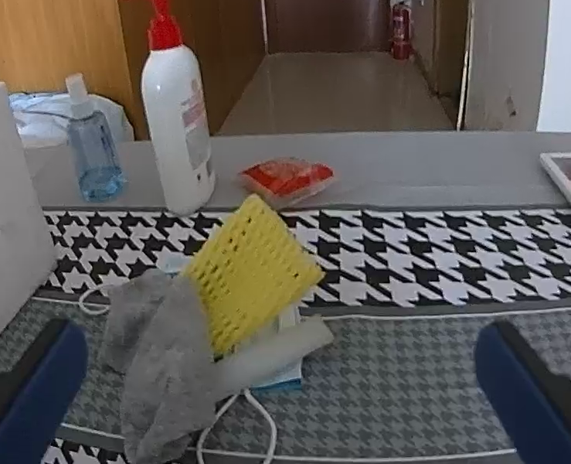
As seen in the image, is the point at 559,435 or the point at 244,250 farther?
the point at 244,250

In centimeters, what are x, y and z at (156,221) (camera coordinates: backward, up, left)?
(-42.0, 0.8, 11.7)

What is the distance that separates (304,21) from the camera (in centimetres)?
358.1

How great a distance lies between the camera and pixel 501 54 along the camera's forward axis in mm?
1498

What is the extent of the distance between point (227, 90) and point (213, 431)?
8.417 ft

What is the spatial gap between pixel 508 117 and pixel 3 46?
5.966 feet

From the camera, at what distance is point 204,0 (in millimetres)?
2123

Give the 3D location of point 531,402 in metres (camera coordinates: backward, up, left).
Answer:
(-0.081, -0.035, -0.049)

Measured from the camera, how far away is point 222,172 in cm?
48.7

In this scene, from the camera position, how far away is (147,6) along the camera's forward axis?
1498 mm

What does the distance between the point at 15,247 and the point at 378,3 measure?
12.277 ft

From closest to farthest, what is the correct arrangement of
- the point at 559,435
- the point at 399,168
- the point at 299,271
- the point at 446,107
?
the point at 559,435 → the point at 299,271 → the point at 399,168 → the point at 446,107

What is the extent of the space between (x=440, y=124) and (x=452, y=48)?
1.814 feet

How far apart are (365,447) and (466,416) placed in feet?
0.193

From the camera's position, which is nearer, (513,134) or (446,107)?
(513,134)

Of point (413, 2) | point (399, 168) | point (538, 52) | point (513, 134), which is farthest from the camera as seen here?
point (413, 2)

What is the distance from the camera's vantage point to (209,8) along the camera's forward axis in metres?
2.186

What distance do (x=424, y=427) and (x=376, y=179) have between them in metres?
0.271

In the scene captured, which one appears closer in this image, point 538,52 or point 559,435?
point 559,435

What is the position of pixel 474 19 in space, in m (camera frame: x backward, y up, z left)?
(-1.770, 0.893, -0.821)

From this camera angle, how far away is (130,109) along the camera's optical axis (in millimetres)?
1491

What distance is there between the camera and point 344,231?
0.388 m

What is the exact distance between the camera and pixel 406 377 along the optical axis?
264 millimetres
